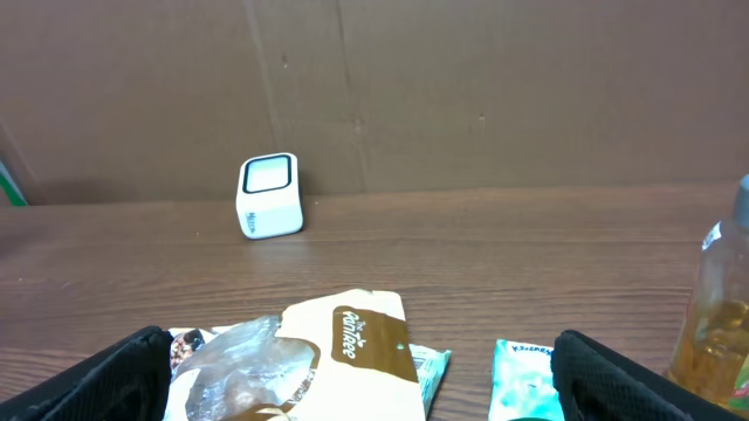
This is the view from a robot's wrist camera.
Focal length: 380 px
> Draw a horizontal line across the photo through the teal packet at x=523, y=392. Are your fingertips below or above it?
above
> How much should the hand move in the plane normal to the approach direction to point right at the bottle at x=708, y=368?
right: 19.8 cm, down: 10.7 cm
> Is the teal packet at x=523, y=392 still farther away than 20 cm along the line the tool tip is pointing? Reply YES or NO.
NO
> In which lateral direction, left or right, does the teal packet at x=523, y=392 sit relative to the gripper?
right
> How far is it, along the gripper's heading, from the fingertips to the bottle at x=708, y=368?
9.2 cm
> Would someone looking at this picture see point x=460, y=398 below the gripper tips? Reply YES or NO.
YES
